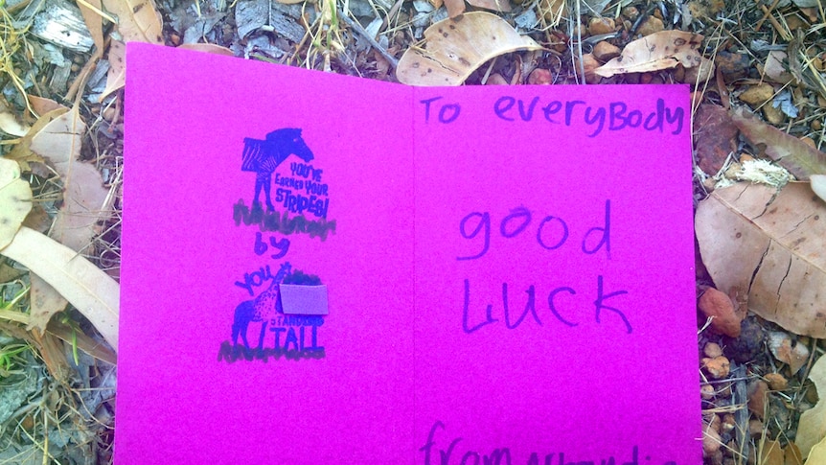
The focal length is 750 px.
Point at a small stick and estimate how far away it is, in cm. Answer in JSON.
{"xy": [370, 40], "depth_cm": 27.4}
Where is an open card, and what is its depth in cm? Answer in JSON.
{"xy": [402, 268], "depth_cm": 26.9}
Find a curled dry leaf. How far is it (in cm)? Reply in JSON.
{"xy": [459, 50], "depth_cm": 27.5}
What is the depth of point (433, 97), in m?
0.273
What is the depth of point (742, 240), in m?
0.269
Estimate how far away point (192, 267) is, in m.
0.255
